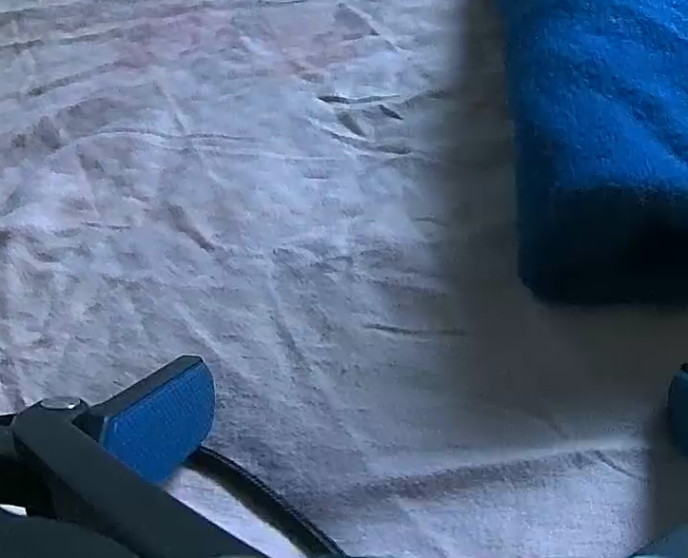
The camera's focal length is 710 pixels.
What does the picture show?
A gripper's blue-padded fingers are seen above a wrinkled pale cloth, with a fuzzy blue item in the upper right.
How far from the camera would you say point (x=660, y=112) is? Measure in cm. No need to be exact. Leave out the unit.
15
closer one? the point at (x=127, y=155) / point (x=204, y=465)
point (x=204, y=465)
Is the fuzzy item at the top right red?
No, it's blue.
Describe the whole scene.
A pale, wrinkled cloth with faint pinkish patches covers the surface. A fuzzy blue item lies at the upper right and a shadow falls beside it. Black gripper parts with blue pads reach in from the lower edges, with a dark cable near the left one.
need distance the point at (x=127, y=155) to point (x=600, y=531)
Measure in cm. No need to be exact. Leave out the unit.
18
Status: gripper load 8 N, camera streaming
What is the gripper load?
8 N
